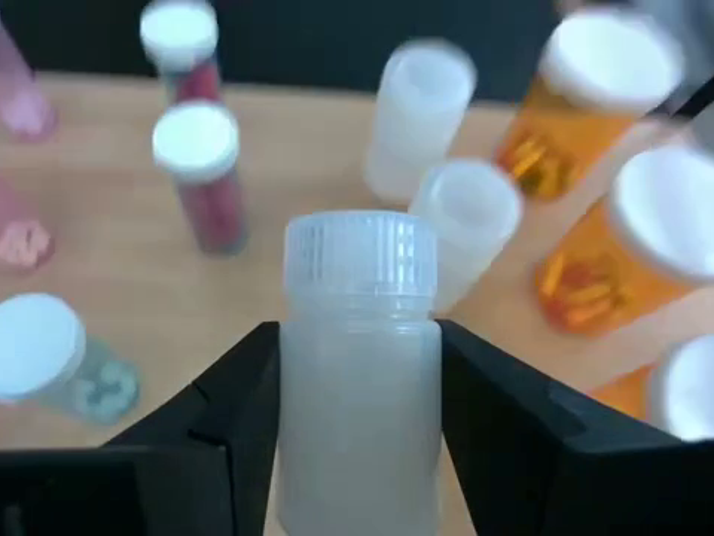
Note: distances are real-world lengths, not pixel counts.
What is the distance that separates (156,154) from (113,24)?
0.23 metres

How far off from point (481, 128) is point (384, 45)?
116mm

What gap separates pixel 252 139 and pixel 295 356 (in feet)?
0.51

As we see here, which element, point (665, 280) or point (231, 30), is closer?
point (665, 280)

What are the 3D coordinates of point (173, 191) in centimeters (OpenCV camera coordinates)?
(-8.1, -3.4, 20.7)

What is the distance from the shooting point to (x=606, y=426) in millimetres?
64

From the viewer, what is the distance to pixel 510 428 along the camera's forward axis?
0.235ft

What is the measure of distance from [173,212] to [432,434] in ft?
0.51

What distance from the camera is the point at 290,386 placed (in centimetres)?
9.3

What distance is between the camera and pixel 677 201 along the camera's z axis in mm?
148

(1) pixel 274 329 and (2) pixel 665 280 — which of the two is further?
(2) pixel 665 280

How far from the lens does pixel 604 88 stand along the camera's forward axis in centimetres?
16.7

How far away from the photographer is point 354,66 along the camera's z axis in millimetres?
303

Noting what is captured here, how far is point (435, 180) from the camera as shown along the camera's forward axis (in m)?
0.15

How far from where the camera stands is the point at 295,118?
0.23 metres

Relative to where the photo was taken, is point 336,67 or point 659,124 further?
point 336,67

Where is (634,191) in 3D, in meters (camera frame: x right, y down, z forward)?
(0.081, -0.023, 0.148)

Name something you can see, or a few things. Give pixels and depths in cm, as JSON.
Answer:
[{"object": "white bottle", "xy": [357, 374], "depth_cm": 8.9}]
